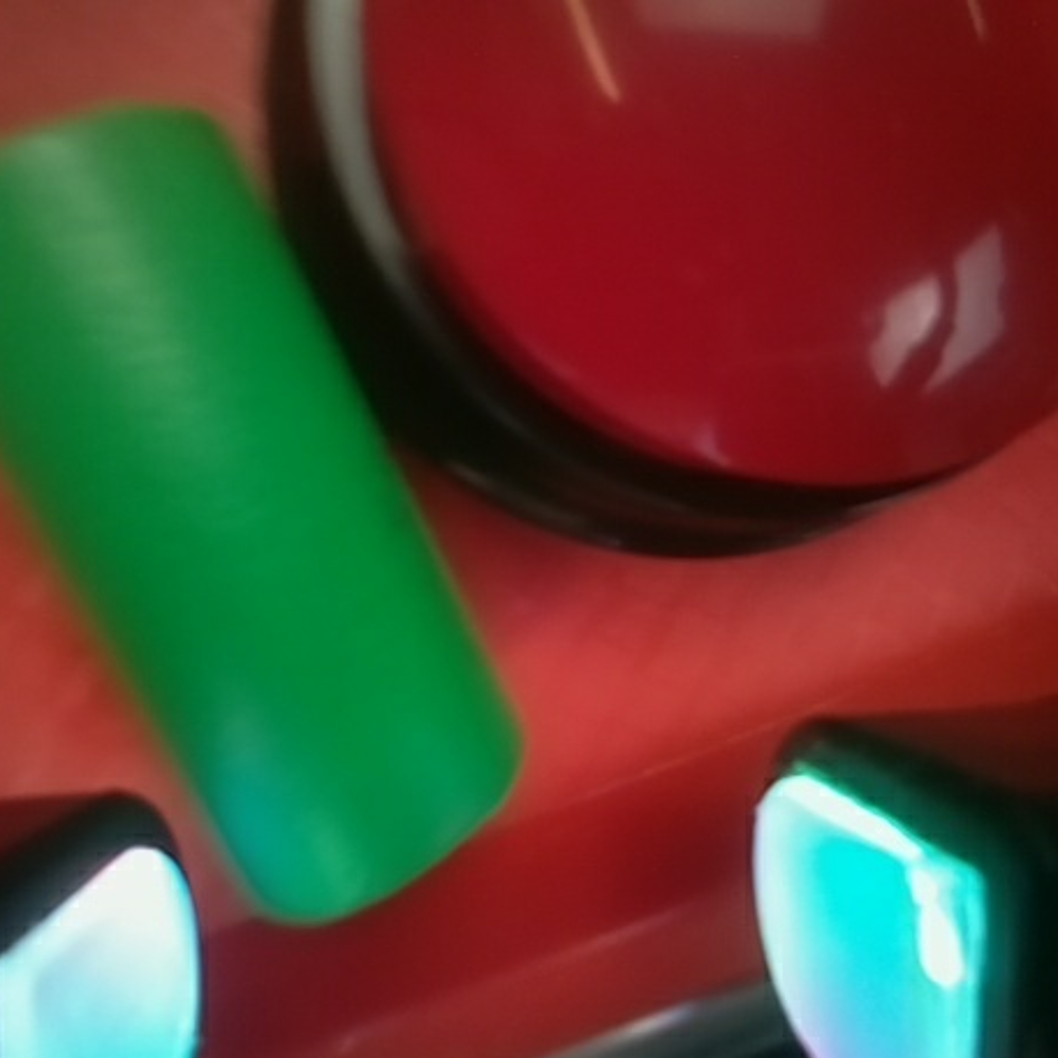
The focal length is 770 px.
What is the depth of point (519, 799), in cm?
9.0
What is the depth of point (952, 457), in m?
0.06
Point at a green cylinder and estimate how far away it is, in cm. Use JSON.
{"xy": [140, 348], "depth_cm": 5.2}
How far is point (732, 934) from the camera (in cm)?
8.1
